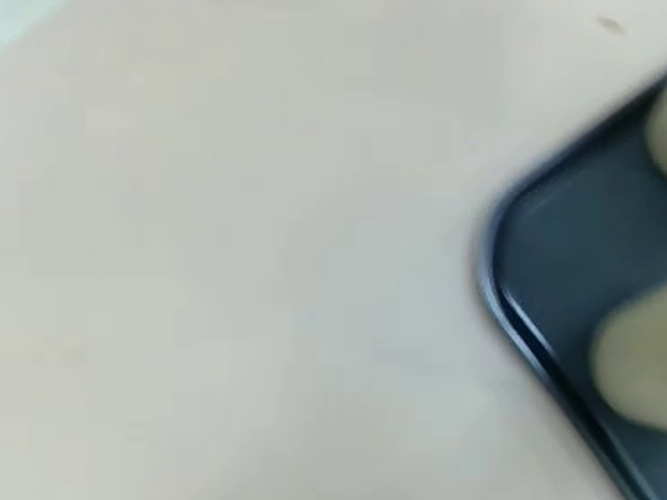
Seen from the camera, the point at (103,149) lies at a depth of 354 millimeters.
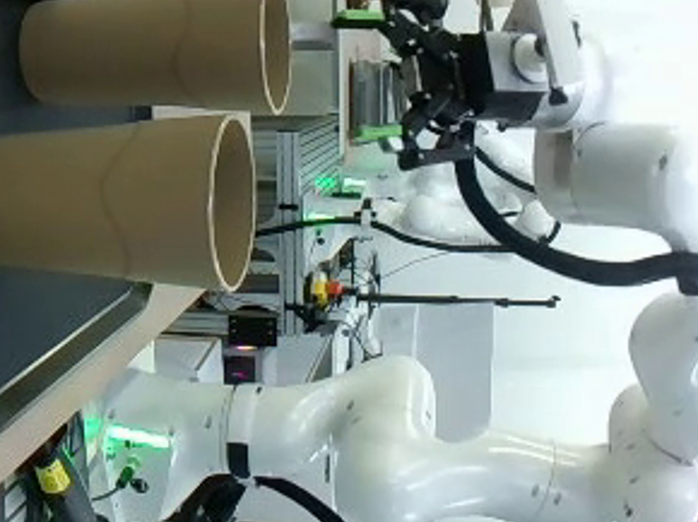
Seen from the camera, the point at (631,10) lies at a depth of 3238 millimeters.
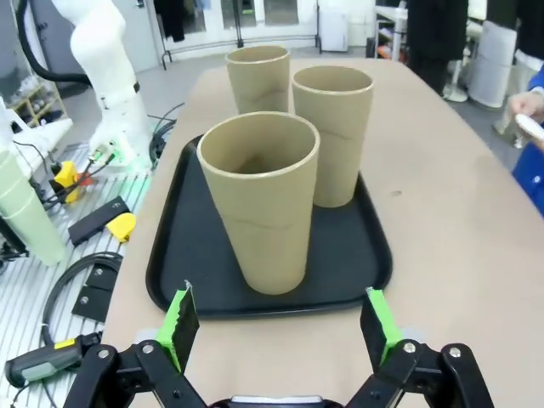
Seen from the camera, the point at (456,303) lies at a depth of 270 millimeters.
